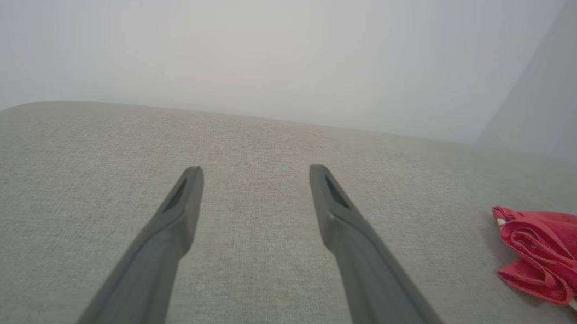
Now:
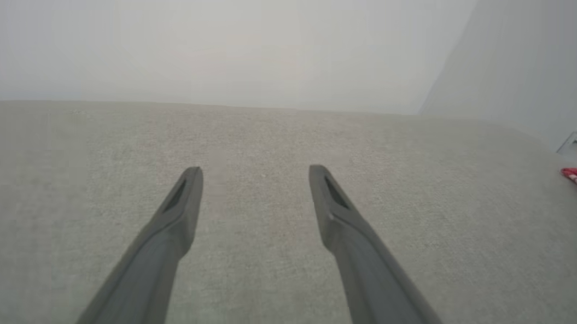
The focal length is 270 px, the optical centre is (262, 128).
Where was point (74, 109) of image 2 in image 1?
[169, 114]
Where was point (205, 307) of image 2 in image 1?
[293, 283]
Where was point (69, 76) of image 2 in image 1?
[156, 85]
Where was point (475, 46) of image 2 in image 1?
[544, 75]
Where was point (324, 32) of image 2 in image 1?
[385, 56]
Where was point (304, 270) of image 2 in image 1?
hidden
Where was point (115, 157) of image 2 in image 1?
[209, 157]
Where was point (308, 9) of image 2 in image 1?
[371, 34]
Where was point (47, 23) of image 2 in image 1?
[145, 40]
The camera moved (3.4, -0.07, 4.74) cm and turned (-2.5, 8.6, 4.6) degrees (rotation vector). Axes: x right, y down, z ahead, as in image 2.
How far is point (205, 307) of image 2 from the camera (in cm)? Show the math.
In image 1: (293, 283)
Lens distortion: small
Corrected for the turn = (293, 283) rotated by (2.5, -8.6, -4.6) degrees = (264, 265)
Disparity in x = 264 − 205 = 59 px
Pixels from centre = 264 − 262 = 2 px
Depth = (focal length × move right − pixels from centre × move ahead) ÷ disparity = (270 × 3.4 − 2 × 4.74) ÷ 59 = (918 − 9.48) ÷ 59 = 908.52 ÷ 59 = 15.4 cm
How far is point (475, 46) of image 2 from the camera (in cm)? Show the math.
In image 1: (544, 75)
Lens distortion: too large to triangulate
Depth ≈ 66.1 cm
